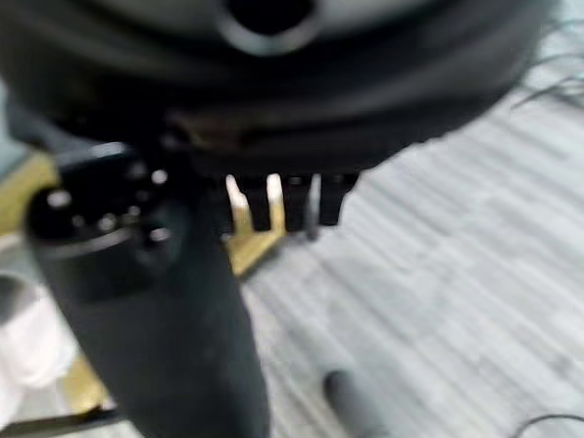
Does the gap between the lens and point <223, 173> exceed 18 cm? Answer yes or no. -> no
